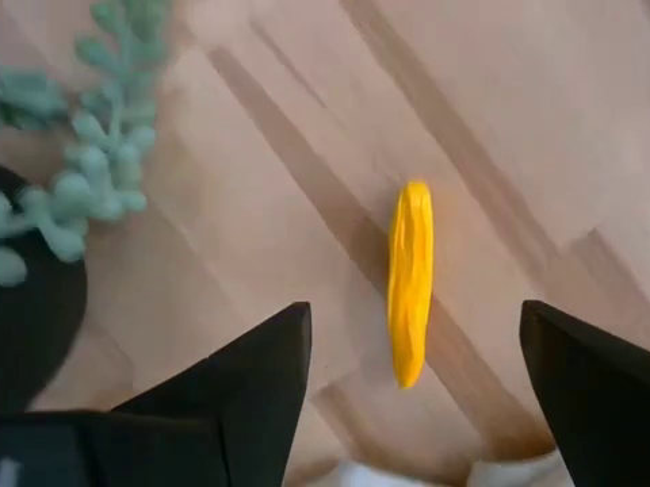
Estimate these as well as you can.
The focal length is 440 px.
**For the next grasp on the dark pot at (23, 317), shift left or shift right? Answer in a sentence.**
From the hand's current position, the dark pot is to the left.

